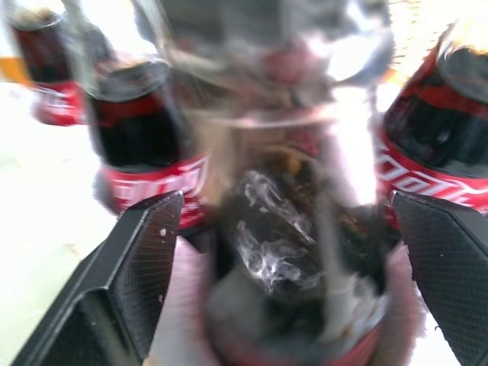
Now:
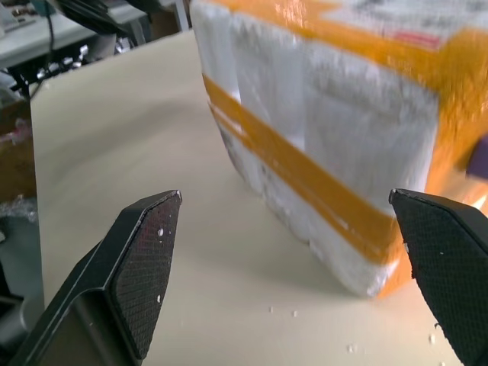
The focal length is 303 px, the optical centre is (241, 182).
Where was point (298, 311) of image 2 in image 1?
out of view
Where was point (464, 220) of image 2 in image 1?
on the gripper
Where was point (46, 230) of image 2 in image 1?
out of view
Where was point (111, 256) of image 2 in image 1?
on the gripper
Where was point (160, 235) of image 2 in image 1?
on the gripper
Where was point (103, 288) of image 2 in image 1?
on the gripper
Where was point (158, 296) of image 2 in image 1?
on the gripper
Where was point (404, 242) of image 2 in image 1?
on the gripper
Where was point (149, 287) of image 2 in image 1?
on the gripper
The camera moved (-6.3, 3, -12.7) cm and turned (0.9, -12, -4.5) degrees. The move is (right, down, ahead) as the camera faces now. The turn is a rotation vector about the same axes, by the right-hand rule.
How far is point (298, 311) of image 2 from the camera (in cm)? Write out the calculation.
Match in image 1: out of view, so can't triangulate
Depth ≈ 24.5 cm
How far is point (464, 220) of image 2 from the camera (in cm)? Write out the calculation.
Match in image 1: it moves with the camera, so can't triangulate
Depth ≈ 7.0 cm
